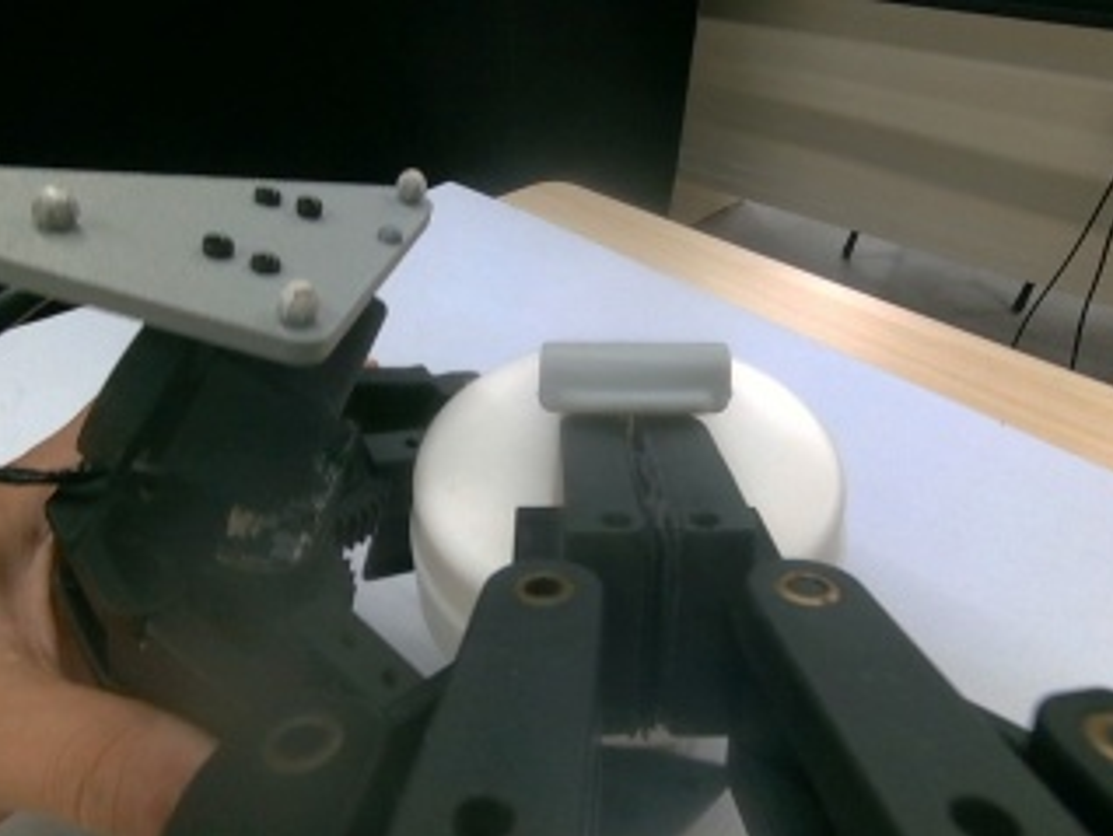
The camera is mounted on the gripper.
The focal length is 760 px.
- Sanity check: how long is the small grey bar-shaped handle really? I need it in cm.
- 2.7cm
- depth of the small grey bar-shaped handle
I need it in cm.
- 11.0cm
- How wide is the small grey bar-shaped handle, for grasping purposes? I need it in cm.
- 1.0cm
